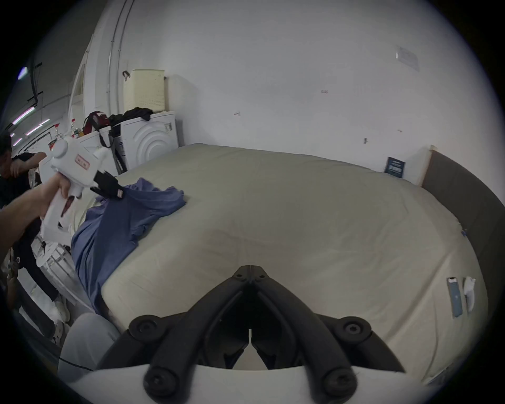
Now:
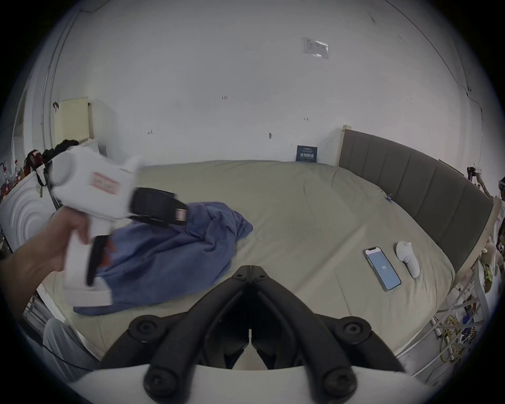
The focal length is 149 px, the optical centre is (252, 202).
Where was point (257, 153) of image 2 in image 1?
[349, 156]
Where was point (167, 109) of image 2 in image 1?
[259, 92]
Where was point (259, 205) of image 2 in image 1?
[375, 215]
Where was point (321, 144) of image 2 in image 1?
[409, 160]
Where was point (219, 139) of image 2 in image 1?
[313, 134]
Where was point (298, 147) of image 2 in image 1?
[389, 158]
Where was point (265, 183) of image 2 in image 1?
[370, 192]
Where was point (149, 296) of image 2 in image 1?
hidden
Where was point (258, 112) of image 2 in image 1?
[356, 114]
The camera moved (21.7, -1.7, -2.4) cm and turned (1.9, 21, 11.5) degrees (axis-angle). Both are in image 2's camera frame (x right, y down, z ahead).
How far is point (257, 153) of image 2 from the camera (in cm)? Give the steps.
Same point in image 1: (349, 156)
Lens distortion: too large to triangulate
Depth by eye ~ 109.6 cm
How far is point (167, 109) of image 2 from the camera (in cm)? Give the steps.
Same point in image 1: (259, 92)
Lens distortion: too large to triangulate
Depth by eye ~ 87.2 cm
